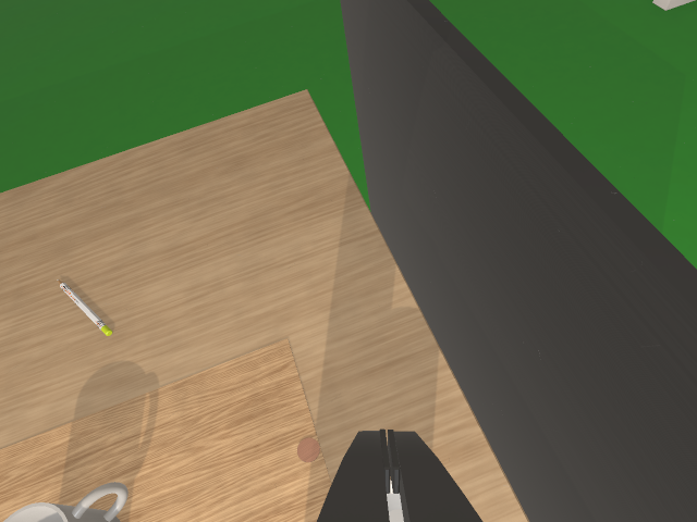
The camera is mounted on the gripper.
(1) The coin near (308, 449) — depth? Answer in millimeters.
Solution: Its depth is about 485 millimeters.
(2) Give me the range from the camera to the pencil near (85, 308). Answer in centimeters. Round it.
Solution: Depth: 62 centimeters.
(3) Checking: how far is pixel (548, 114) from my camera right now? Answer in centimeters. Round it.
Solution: I'd estimate 203 centimeters.
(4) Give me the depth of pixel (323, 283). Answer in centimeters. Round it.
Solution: Pixel (323, 283) sits about 60 centimeters away.
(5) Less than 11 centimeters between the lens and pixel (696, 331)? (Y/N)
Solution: N
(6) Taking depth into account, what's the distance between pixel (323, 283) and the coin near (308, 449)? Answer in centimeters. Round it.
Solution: It comes to 21 centimeters.
